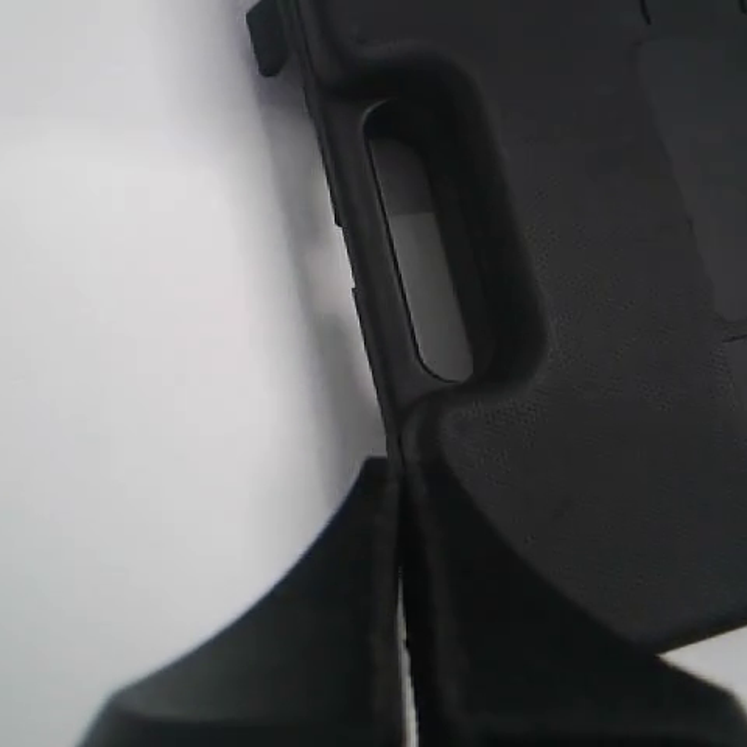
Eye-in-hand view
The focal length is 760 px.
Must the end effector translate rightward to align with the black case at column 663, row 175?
Yes
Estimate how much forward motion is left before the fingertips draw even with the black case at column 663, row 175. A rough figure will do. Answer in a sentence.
The black case at column 663, row 175 lies ahead of the gripper tips, along the gripper axis, by 0.15m.
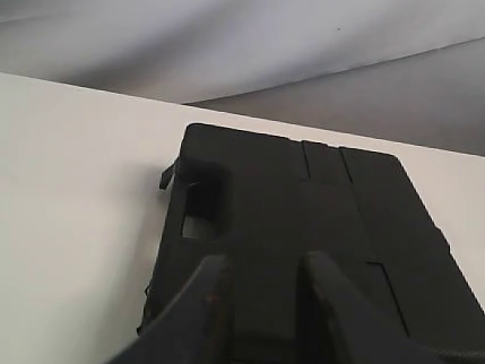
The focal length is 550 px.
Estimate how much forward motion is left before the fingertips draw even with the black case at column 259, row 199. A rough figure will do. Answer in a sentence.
The black case at column 259, row 199 lies ahead of the gripper tips, along the gripper axis, by 0.28m.
